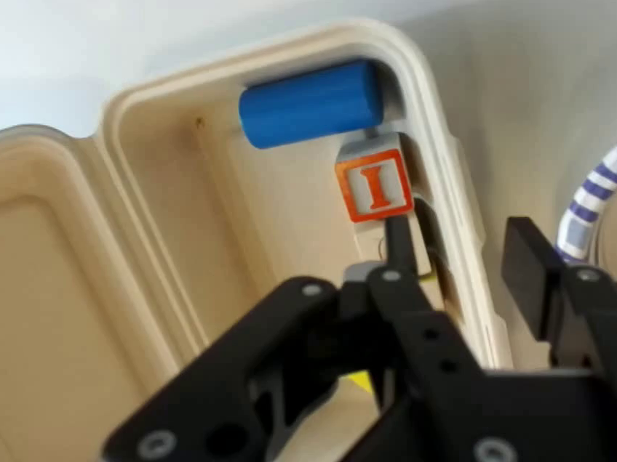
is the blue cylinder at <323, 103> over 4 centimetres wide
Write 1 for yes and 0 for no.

0

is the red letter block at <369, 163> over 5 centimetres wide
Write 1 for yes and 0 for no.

0

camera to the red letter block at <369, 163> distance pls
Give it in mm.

236 millimetres.

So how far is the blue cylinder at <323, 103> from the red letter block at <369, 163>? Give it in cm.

3.7 centimetres.

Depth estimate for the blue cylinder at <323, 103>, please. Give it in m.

0.214 metres.

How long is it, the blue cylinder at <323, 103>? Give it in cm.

5.9 centimetres.

